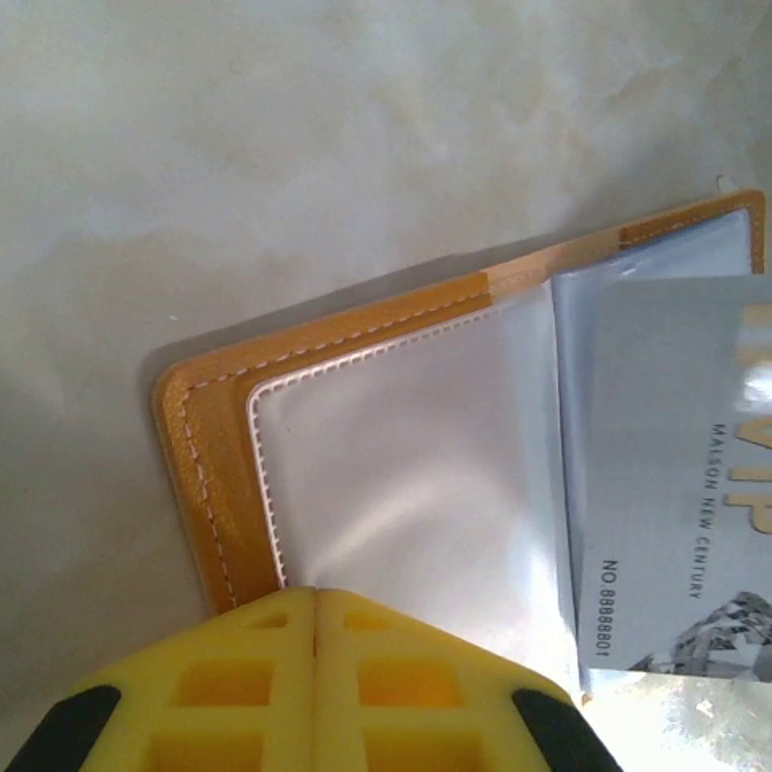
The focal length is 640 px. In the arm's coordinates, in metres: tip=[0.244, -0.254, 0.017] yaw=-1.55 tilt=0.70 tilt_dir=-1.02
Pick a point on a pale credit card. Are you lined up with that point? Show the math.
Pale credit card: at (706, 483)
Spot straight below the gripper: (297, 610)
Offset right in the image ≈ 0.070 m
Offset up in the image ≈ 0.015 m
Image right, in the arm's axes = (cos(yaw), sin(yaw)) = (cos(-1.55), sin(-1.55)) = (0.021, -1.000)
Image up, in the arm's axes = (-sin(yaw), cos(yaw)) = (1.000, 0.021)
Move = offset right × image right + offset up × image up = 0.070 × (0.021, -1.000) + 0.015 × (1.000, 0.021) = (0.016, -0.070) m
Target = tip + move = (0.244, -0.254) + (0.016, -0.070) = (0.260, -0.324) m
Length of the move = √(0.016² + (-0.070)²) = 0.072 m
Lined up (within 0.02 m)? 0.072 ≥ 0.02, so no
